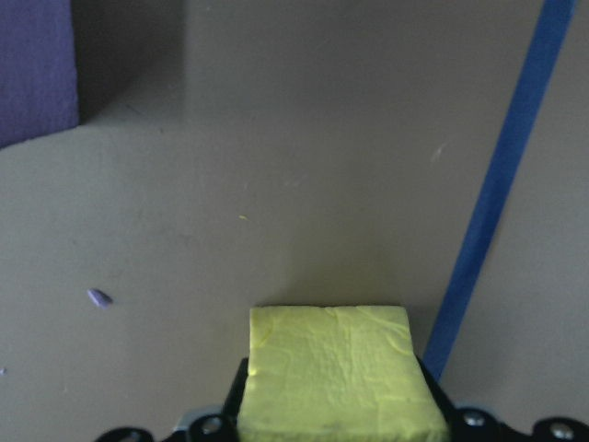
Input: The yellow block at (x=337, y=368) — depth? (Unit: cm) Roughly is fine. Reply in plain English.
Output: Measured from the camera, the yellow block at (x=337, y=368) is 13cm away.
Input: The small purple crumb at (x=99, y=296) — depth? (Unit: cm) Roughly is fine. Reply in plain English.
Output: Measured from the camera, the small purple crumb at (x=99, y=296) is 16cm away.
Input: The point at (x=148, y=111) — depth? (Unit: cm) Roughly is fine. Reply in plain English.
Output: Measured from the camera, the point at (x=148, y=111) is 14cm away.
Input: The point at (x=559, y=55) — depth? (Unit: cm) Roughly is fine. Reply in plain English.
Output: Measured from the camera, the point at (x=559, y=55) is 14cm away.
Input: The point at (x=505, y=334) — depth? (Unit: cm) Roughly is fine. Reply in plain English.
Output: Measured from the camera, the point at (x=505, y=334) is 17cm away.
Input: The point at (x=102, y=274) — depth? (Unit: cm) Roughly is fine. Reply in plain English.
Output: Measured from the camera, the point at (x=102, y=274) is 16cm away.
